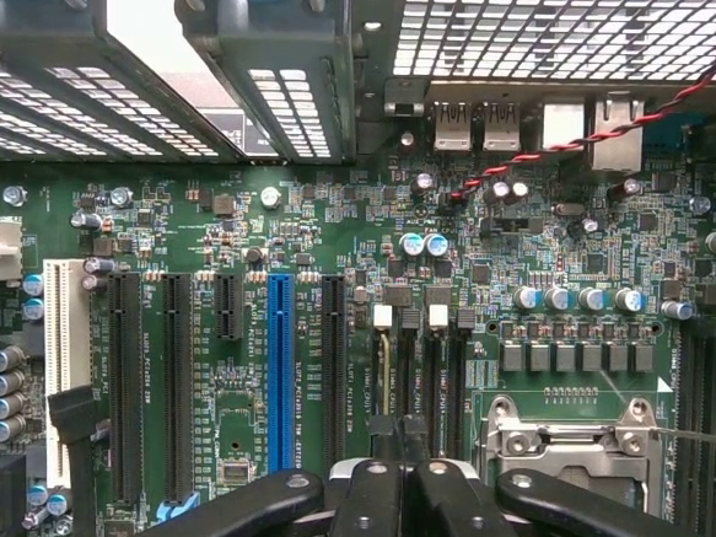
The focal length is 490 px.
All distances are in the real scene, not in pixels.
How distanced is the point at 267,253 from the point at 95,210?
71 millimetres

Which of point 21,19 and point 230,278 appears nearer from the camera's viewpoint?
point 21,19

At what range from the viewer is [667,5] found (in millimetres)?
110

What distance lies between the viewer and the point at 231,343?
0.196 m

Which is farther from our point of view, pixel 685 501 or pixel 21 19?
pixel 685 501

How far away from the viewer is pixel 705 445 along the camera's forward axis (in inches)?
7.60

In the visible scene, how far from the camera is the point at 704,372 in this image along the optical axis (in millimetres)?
193

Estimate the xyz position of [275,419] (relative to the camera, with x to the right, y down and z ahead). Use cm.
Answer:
(-3.2, 5.9, 19.0)

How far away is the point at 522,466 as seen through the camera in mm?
190

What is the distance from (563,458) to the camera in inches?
7.45

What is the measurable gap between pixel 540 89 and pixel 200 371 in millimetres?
165

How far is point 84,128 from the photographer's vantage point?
0.146 meters

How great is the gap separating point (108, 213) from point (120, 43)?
122 millimetres

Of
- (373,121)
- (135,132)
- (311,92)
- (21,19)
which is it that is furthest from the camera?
(373,121)

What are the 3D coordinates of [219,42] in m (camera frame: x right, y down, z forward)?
(-0.025, -0.040, 0.086)

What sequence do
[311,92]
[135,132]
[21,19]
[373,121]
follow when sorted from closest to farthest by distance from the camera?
[21,19], [311,92], [135,132], [373,121]

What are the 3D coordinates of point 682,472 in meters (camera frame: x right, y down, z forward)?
(0.134, 0.085, 0.194)

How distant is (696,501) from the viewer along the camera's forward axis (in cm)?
19.3

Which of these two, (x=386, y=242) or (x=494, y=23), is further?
(x=386, y=242)

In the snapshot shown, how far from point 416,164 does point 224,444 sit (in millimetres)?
138

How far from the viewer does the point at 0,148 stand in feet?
0.565

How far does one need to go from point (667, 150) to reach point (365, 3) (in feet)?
0.486

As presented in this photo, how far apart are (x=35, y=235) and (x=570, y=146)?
20.2 cm
